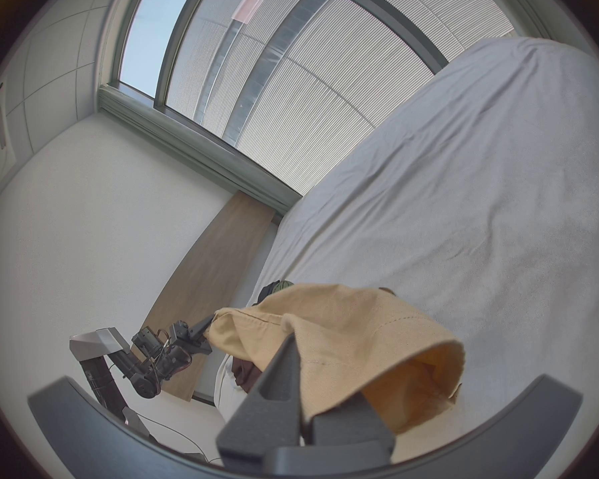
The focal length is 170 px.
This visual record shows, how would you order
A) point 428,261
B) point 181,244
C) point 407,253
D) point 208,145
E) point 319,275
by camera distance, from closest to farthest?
point 428,261, point 407,253, point 319,275, point 181,244, point 208,145

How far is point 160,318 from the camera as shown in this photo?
0.736 meters

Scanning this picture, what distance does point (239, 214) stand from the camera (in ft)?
4.422

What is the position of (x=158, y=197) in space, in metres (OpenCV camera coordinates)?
(-1.070, -0.321, 1.076)

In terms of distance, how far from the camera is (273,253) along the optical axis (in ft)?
3.722

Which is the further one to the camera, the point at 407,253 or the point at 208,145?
the point at 208,145

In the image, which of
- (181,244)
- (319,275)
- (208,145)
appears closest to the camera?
(319,275)

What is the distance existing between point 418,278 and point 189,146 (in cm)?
165.2

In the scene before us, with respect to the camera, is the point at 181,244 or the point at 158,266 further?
the point at 181,244

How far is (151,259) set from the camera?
2.884 feet

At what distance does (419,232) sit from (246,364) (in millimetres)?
614

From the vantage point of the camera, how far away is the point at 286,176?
1426 millimetres

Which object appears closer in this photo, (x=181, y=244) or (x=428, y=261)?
(x=428, y=261)

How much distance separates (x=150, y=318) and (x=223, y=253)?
609 mm

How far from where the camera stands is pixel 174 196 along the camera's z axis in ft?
3.800

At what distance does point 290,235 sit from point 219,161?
33.85 inches

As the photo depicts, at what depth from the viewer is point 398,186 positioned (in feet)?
1.337

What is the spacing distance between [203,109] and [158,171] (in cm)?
63.0

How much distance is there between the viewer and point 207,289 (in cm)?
95.5

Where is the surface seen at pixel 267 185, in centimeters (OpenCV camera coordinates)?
(-26.2, -43.7, 135.6)

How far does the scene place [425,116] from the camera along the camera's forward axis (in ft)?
1.466

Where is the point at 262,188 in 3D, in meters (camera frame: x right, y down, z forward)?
(-0.304, -0.418, 1.374)

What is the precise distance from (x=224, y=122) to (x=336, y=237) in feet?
4.440
